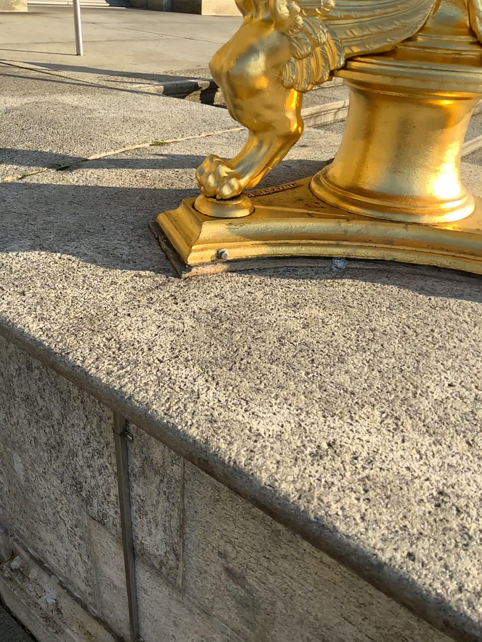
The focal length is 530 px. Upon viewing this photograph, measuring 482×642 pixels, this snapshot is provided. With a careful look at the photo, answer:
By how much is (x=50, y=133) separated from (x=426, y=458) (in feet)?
4.61

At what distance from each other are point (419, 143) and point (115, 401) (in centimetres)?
67

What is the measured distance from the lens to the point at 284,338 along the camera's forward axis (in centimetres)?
74

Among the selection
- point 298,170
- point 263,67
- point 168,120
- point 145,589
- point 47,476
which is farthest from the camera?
point 168,120

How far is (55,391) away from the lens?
1.00 m

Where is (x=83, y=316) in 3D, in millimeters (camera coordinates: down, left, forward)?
(3, 223, 757)

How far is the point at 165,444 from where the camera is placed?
1.95 feet

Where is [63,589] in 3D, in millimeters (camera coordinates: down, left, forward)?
(728, 469, 1408)

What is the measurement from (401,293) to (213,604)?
24.9 inches

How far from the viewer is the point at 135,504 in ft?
3.23

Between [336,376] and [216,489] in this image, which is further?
[216,489]

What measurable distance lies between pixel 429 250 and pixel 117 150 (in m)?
0.89

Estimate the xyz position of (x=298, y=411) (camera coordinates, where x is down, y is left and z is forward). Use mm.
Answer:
(112, -68, 615)

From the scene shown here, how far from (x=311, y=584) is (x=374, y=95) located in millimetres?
788

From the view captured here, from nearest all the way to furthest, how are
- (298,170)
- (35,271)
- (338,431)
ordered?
1. (338,431)
2. (35,271)
3. (298,170)

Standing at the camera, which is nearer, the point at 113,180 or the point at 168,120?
the point at 113,180

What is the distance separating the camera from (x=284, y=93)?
0.82m

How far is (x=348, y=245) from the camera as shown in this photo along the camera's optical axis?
93cm

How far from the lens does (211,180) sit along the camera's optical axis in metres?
0.91

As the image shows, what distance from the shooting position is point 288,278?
0.88 meters

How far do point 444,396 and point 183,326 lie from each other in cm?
35

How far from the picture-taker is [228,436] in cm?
58

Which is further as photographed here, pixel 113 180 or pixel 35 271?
pixel 113 180
